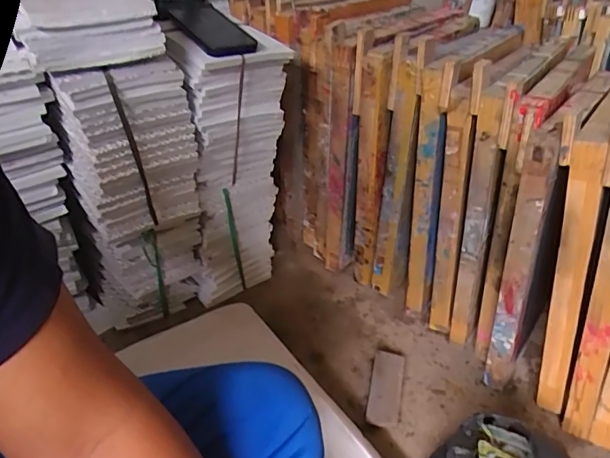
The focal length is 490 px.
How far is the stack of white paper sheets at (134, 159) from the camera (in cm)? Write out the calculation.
Opposite edges: (115, 67), (147, 229)
True size ≈ 24.5 cm
Size in the image = √((147 - 115)² + (229 - 67)²) = 165 px
Distance = focal length × true size / size in the image = 490 × 24.5 / 165 = 72.8 cm
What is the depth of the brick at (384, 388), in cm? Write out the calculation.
Opposite edges: (391, 352), (380, 427)
True size ≈ 12.8 cm
Size in the image = √((391 - 380)² + (427 - 352)²) = 76 px
Distance = focal length × true size / size in the image = 490 × 12.8 / 76 = 82.5 cm
